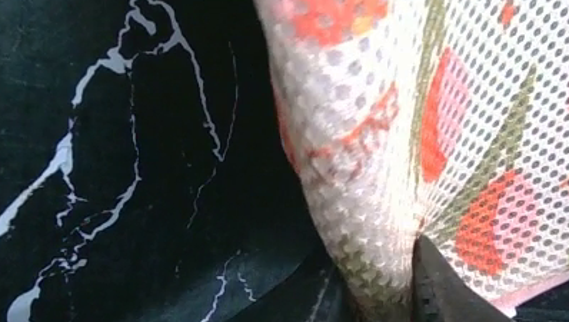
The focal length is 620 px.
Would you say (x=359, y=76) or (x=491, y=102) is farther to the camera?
(x=491, y=102)

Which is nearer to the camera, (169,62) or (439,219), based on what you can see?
(169,62)

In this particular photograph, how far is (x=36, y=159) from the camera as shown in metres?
0.11

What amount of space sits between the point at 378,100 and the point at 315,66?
12 mm

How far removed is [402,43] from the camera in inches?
4.02

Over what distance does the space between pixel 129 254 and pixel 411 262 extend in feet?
0.19

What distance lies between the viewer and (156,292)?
0.463ft

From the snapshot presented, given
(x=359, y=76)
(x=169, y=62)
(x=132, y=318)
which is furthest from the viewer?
(x=132, y=318)

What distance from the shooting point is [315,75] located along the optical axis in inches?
3.78

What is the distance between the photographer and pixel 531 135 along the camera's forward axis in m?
0.14

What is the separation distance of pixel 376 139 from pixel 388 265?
29 mm

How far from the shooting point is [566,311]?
0.518ft

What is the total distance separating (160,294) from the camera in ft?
0.47

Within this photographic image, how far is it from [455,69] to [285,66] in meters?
0.05

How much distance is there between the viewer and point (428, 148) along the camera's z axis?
12.9 centimetres

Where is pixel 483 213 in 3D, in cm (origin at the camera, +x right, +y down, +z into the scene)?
(4.9, 1.3, 14.5)

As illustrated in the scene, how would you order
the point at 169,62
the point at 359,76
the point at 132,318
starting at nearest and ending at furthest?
1. the point at 359,76
2. the point at 169,62
3. the point at 132,318

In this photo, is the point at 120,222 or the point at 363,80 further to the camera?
the point at 120,222

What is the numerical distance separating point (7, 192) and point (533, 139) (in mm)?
110

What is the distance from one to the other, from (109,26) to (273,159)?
0.161 feet

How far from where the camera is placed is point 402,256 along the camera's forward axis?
122mm

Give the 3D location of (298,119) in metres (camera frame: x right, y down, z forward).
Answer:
(0.003, -0.007, 0.101)

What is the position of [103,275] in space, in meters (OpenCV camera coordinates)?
(-0.035, 0.023, 0.131)
